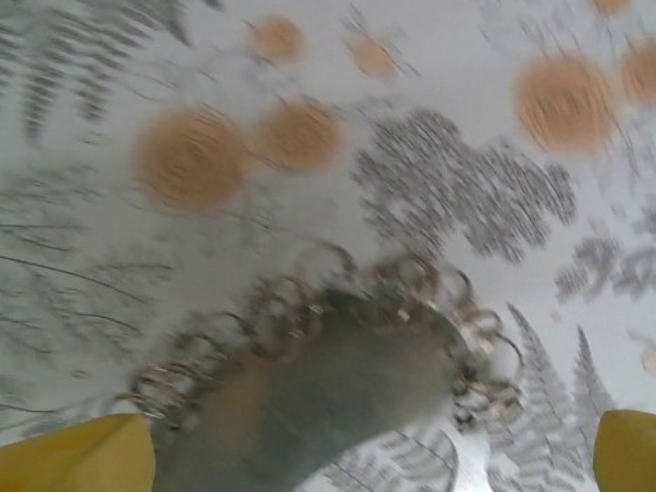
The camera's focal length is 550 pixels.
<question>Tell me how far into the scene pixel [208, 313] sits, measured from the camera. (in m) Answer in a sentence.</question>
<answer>Pixel [208, 313] is at a depth of 0.197 m.</answer>
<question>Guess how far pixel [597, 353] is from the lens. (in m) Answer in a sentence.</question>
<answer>Seen from the camera, pixel [597, 353] lies at a depth of 0.197 m.</answer>
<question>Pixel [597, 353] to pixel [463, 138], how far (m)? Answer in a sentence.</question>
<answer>Pixel [463, 138] lies at a distance from pixel [597, 353] of about 0.096 m.</answer>
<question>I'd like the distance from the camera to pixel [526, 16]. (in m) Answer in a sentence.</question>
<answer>In this image, the depth of pixel [526, 16] is roughly 0.215 m.</answer>
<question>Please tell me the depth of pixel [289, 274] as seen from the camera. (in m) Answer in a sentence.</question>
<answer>From where the picture was taken, pixel [289, 274] is about 0.200 m away.</answer>
